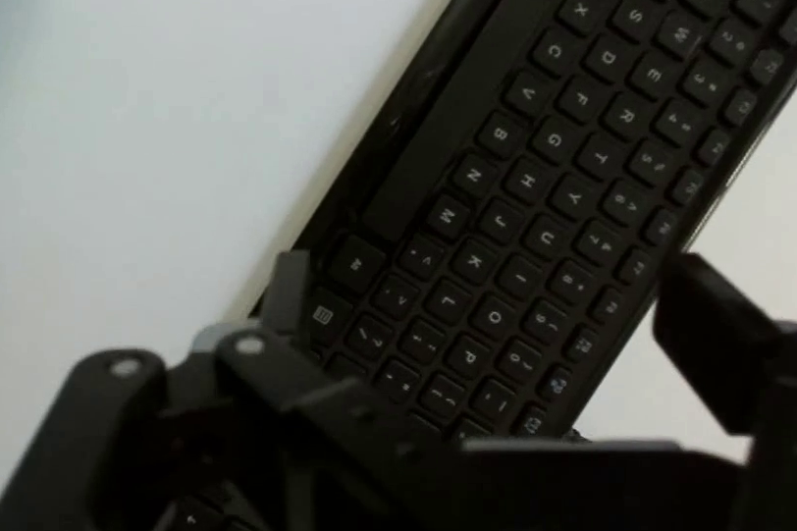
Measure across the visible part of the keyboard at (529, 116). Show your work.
Actual span ≈ 13.5 cm
Edges: (422, 45), (698, 229)
Span in pixels = √((698 - 422)² + (229 - 45)²) = 332 px
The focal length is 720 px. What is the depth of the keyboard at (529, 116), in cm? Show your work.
Distance = focal length · actual span / span in pixels = 720 · 13.5 / 332 = 29.3 cm
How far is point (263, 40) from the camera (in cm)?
27.8
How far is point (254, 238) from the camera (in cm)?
28.8
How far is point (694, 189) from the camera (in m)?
0.288
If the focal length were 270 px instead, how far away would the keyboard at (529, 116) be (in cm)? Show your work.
Distance = focal length · actual span / span in pixels = 270 · 13.5 / 332 = 11.0 cm
